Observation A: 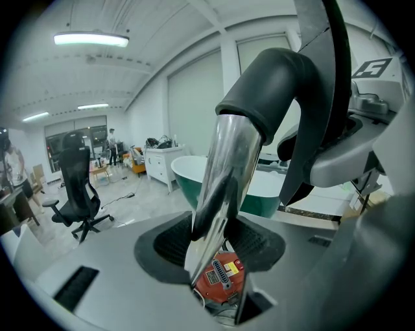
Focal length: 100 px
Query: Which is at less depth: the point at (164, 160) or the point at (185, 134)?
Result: point at (164, 160)
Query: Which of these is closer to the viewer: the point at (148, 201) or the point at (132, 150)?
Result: point at (148, 201)
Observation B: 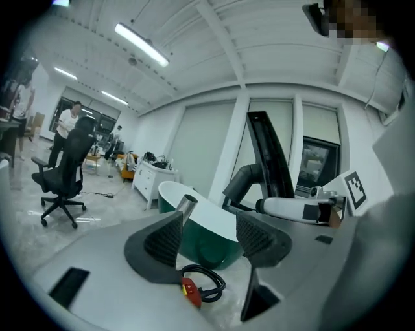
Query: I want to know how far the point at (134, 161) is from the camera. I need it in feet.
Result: 8.1
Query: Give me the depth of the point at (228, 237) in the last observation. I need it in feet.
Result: 2.3
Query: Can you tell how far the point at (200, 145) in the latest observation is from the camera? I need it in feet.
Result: 6.7
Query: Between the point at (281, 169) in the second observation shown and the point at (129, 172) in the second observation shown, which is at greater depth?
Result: point at (129, 172) in the second observation shown
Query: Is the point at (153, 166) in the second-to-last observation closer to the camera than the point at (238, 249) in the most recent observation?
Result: no
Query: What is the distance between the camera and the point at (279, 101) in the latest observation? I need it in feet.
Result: 4.5
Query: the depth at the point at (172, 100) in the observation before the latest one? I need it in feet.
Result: 6.5
